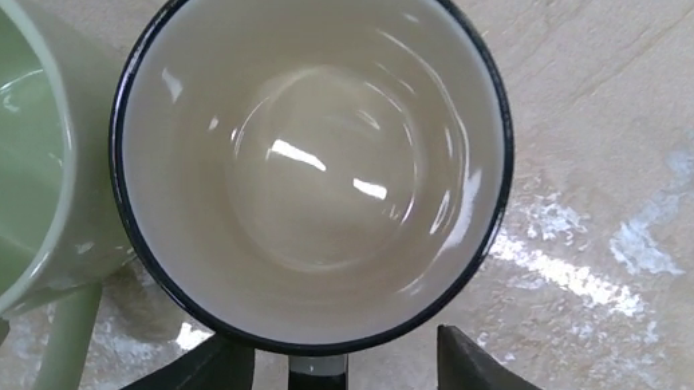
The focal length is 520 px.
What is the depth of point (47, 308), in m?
0.200
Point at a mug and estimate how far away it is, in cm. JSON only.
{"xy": [312, 136], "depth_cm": 17.3}
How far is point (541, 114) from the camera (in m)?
0.202
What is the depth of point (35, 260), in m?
0.112
